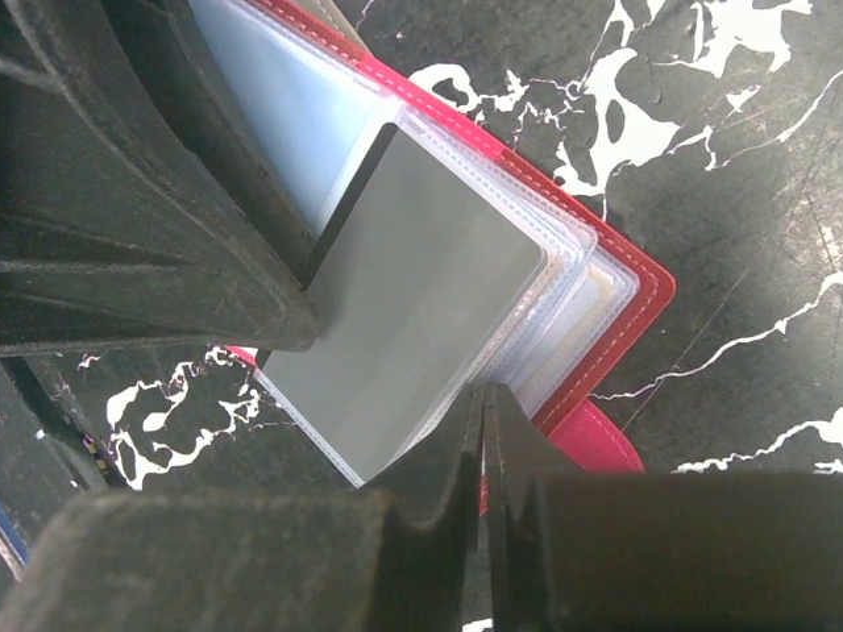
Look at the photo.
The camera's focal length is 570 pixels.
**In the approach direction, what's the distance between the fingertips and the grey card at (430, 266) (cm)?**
2.1cm

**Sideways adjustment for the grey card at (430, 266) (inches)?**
0.5in left

